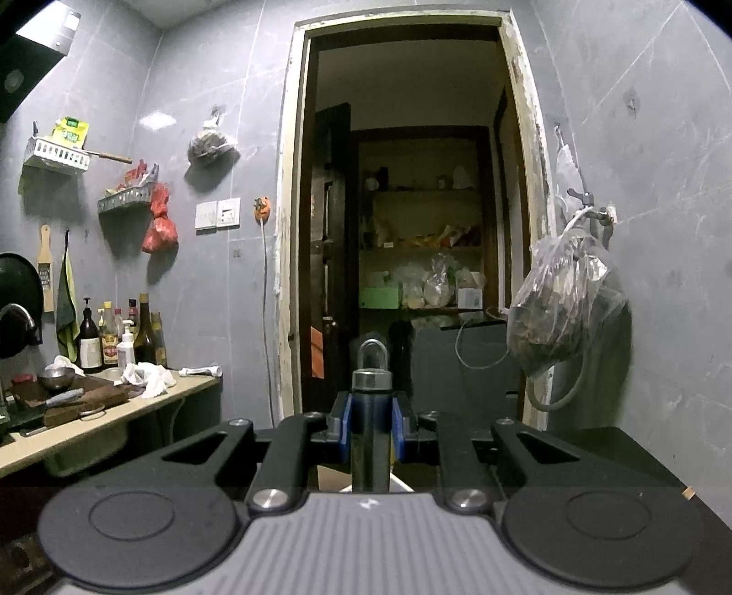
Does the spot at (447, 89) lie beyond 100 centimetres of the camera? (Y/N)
Y.

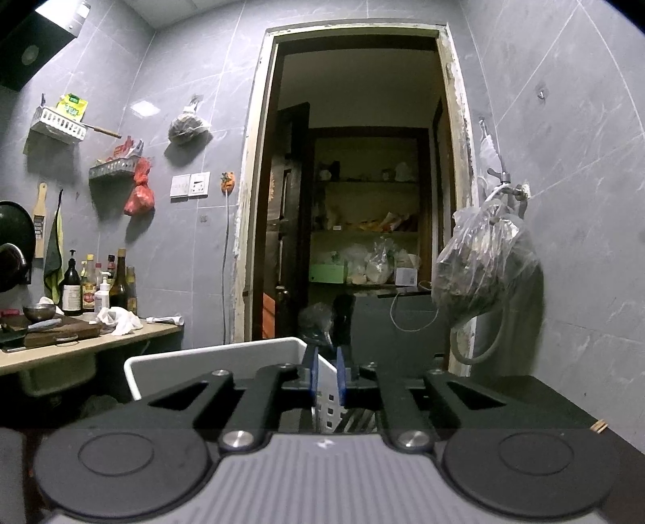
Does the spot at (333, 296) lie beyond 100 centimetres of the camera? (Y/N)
Y.

